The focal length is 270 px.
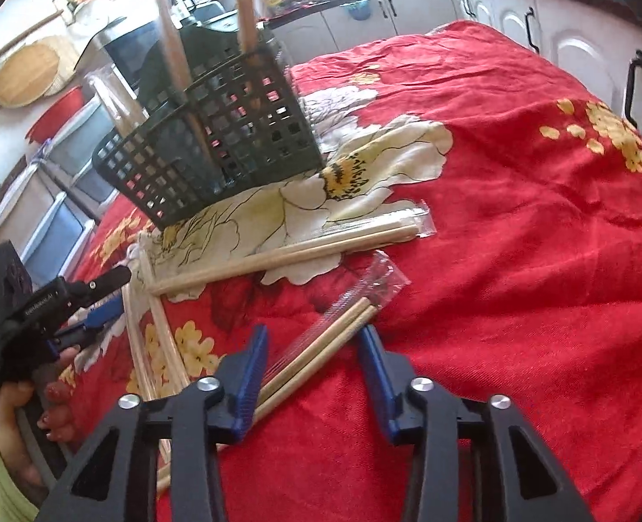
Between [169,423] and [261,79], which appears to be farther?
[261,79]

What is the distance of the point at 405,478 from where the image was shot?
71mm

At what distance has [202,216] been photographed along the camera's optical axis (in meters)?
0.201

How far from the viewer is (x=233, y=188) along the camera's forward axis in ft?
0.692

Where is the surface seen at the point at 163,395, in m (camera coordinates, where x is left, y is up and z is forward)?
(0.096, -0.082, 0.131)

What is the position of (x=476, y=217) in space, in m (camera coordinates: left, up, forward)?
(-0.080, 0.023, 0.123)

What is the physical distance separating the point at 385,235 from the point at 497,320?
70 mm

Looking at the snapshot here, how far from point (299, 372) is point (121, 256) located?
277 mm

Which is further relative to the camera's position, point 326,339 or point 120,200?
point 120,200

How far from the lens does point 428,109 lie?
189 mm

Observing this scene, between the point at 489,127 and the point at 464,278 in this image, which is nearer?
the point at 464,278

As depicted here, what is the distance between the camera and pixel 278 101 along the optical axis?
6.15 inches

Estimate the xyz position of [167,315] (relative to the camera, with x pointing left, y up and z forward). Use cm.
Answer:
(10.9, -3.8, 17.0)

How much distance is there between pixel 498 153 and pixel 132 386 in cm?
29.2

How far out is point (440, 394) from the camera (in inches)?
2.72

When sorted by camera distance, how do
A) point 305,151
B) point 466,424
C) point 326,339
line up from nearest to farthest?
point 466,424 → point 326,339 → point 305,151

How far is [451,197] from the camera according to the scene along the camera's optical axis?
0.443ft

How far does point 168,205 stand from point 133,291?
0.279 feet

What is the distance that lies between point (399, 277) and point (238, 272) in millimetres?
95

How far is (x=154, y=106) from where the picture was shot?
0.639 feet

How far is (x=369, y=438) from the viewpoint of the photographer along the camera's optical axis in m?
0.085

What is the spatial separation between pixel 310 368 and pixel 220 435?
0.051 metres

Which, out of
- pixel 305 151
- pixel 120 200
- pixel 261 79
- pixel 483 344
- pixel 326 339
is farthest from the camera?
pixel 120 200
